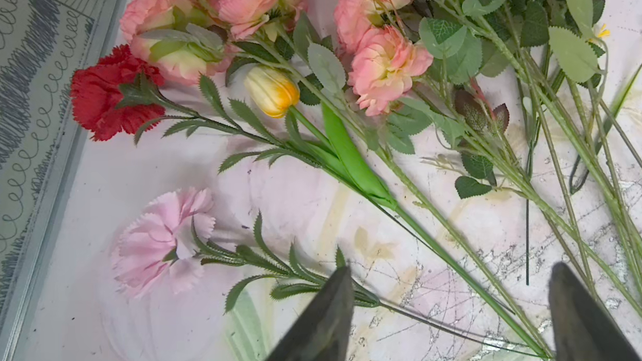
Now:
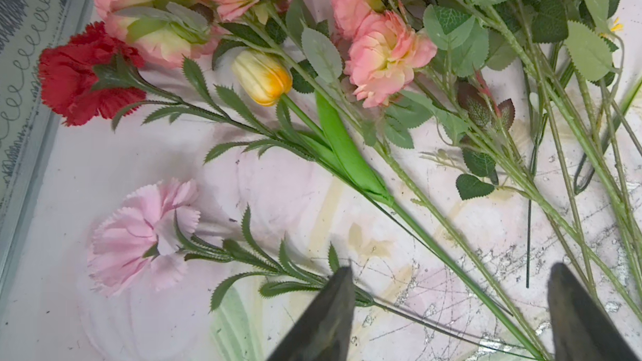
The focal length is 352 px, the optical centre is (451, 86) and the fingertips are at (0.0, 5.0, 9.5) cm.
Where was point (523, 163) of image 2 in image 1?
[520, 165]
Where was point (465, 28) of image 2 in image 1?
[458, 38]
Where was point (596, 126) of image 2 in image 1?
[588, 127]
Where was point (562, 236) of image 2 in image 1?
[560, 235]
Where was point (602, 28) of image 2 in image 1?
[588, 34]
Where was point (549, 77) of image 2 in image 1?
[540, 81]
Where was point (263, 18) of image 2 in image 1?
[272, 36]
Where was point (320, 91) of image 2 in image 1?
[325, 102]
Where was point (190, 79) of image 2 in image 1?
[205, 95]
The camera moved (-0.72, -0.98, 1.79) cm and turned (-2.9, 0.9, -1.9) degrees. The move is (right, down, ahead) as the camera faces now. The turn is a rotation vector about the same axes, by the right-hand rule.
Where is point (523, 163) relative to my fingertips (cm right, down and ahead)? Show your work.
Match in image 1: (520, 165)
Lens distortion: small
Corrected for the turn = (520, 165) rotated by (2.9, -0.9, 1.9) degrees = (511, 148)
Parallax in y = 148 - 163 = -15 px
Pixels from centre = 148 - 86 = 62 px
Depth = (focal length · move down - pixels from centre · move ahead) / parallax = (352 · (-0.98) - 62 · 1.79) / (-15) = (-344.96 - 110.98) / (-15) = -455.94 / (-15) = 30.4 cm
Right of the camera ≈ 6.3 cm
Down from the camera ≈ 6.2 cm
From the fingertips = (right, down, depth) - fingertips = (6.3, 6.2, 30.4) - (0.0, 5.0, 9.5) = (6.3, 1.2, 20.9) cm
Would the fingertips close on that exact spot? no
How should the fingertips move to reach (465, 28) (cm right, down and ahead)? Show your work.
Match in image 1: (458, 38)
Lens distortion: small
Corrected for the turn = (458, 38) rotated by (2.9, -0.9, 1.9) degrees = (454, 20)
Parallax in x = 454 - 465 = -11 px
Pixels from centre = 454 - 451 = 3 px
Depth = (focal length · move right - pixels from centre · move ahead) / parallax = (352 · (-0.72) - 3 · 1.79) / (-11) = (-253.44 - 5.37) / (-11) = -258.81 / (-11) = 23.5 cm
Right of the camera ≈ 1.0 cm
Down from the camera ≈ -3.6 cm
From the fingertips = (right, down, depth) - fingertips = (1.0, -3.6, 23.5) - (0.0, 5.0, 9.5) = (1.0, -8.6, 14.0) cm
Would the fingertips close on that exact spot? no
